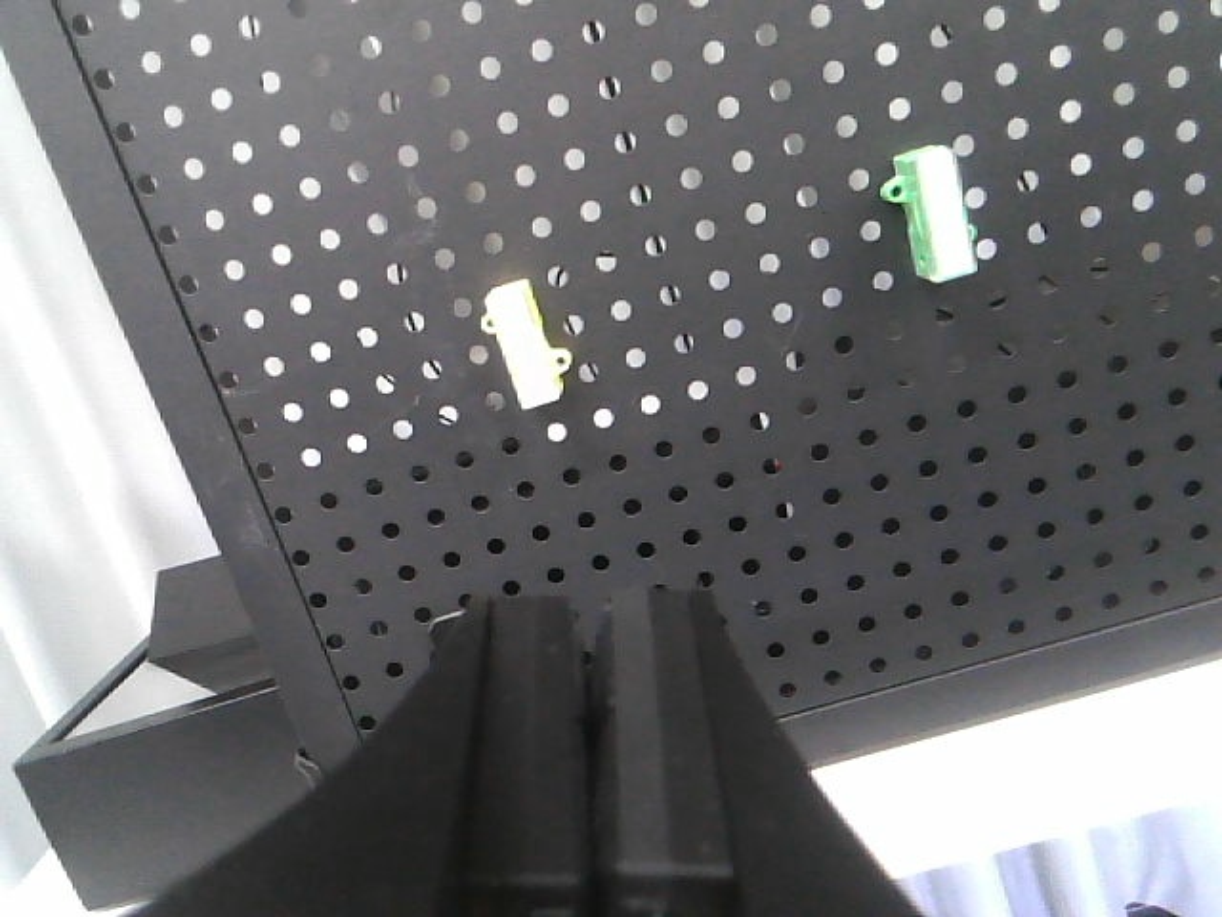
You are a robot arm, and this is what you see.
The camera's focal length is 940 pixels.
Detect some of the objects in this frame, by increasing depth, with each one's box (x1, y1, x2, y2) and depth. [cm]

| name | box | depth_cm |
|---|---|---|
| green plastic clip | [880, 145, 978, 283] | 26.3 |
| yellow plastic clip | [481, 279, 573, 411] | 27.5 |
| black pegboard | [59, 0, 1222, 730] | 28.8 |

